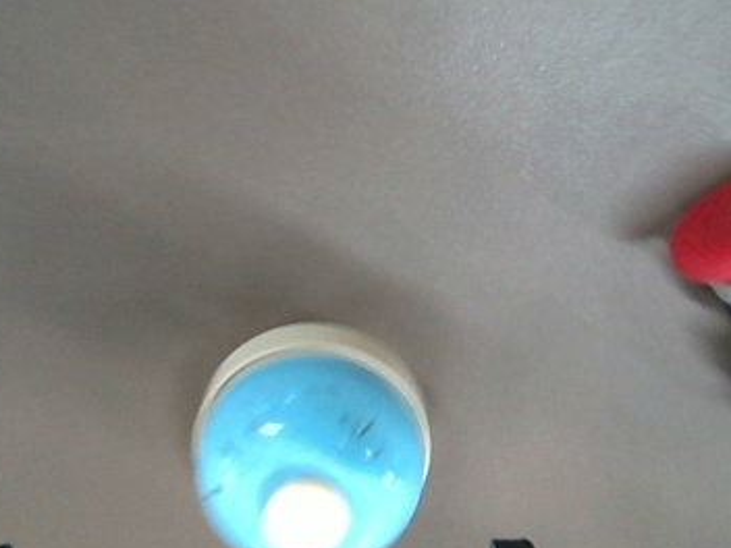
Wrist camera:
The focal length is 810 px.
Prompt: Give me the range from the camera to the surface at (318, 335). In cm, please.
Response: Approximately 21.6 cm

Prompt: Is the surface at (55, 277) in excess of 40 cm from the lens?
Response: No

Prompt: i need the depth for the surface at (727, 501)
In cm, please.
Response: Approximately 23.7 cm

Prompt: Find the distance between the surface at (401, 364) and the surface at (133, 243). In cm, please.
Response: Approximately 7.9 cm

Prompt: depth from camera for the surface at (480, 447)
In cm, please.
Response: Approximately 23.1 cm

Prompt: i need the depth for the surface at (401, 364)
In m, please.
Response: Approximately 0.220 m

